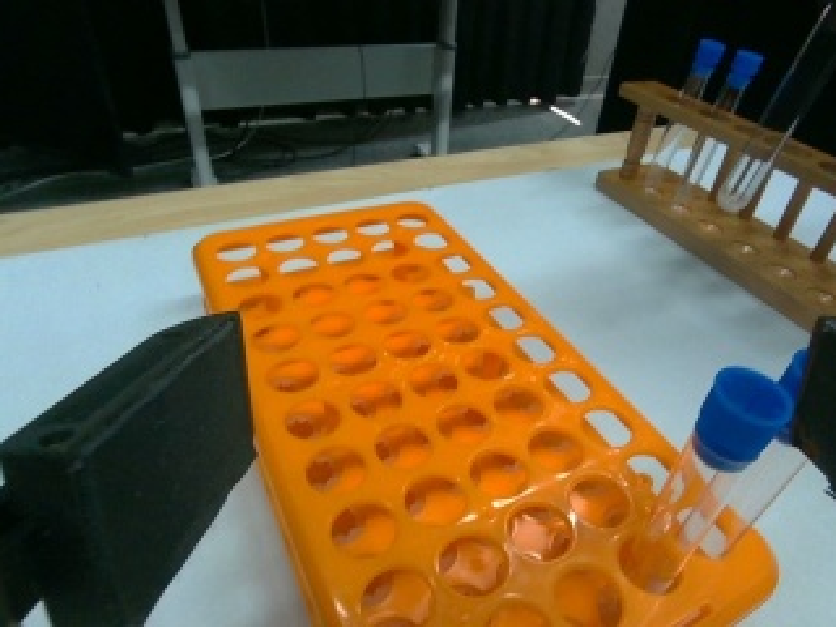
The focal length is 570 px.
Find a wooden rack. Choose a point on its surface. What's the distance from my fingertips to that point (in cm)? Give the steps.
Where the fingertips would meet: pixel (516, 352), depth ≈ 11.4 cm
Wooden rack: pixel (779, 267), depth ≈ 37.0 cm
Ahead = object depth − fingertip depth = 37.0 − 11.4 = 25.6 cm
Right of the fingertips ≈ 19.5 cm
Down from the fingertips ≈ -3.8 cm
Straight-line distance = √(ahead² + right² + down²) = √(25.6² + 19.5² + (-3.8)²) = 32.4 cm
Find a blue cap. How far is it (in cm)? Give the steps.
Location: (745, 406)
Edges: (717, 468), (762, 377)
Apparent size = √((762 − 717)² + (468 − 377)²) = 102 px
Real size ≈ 2.2 cm
Depth = focal length × real size ÷ apparent size = 570 × 2.2 ÷ 102 = 12.3 cm
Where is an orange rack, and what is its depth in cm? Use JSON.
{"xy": [466, 463], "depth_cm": 17.9}
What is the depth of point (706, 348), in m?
0.32
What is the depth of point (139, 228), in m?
0.39
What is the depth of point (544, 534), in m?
0.17
